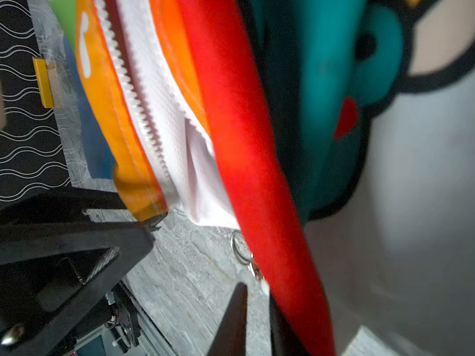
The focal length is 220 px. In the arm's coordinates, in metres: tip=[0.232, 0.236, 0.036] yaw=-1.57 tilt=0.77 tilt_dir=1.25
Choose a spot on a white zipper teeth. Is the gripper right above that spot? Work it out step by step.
White zipper teeth: at (138, 113)
Spot straight below the gripper: (291, 263)
Error right in the picture ~ -0.064 m
Error up in the picture ~ 0.070 m
Picture right, in the arm's axes = (cos(yaw), sin(yaw)) = (cos(-1.57), sin(-1.57)) = (0.001, -1.000)
Picture up, in the arm's axes = (-sin(yaw), cos(yaw)) = (1.000, 0.001)
Move = error right * picture right + error up * picture up = -0.064 * (0.001, -1.000) + 0.070 * (1.000, 0.001) = (0.070, 0.064) m
New position = tip + move = (0.232, 0.236) + (0.070, 0.064) = (0.302, 0.300) m
Length of the move = sqrt(0.070**2 + 0.064**2) = 0.095 m
Lined up (within 0.02 m)? 0.095 >= 0.02, so no
